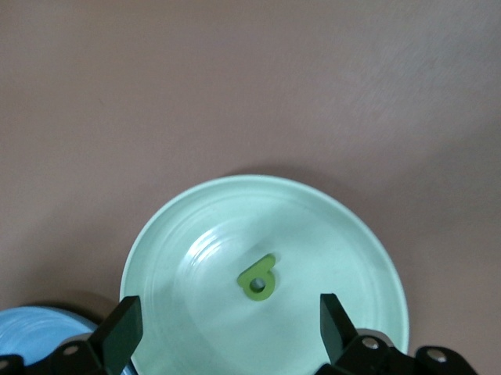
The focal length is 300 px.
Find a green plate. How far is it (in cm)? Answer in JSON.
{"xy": [230, 267], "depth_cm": 22.8}
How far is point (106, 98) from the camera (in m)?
0.242
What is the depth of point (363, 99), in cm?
20.6
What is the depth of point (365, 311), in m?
0.208
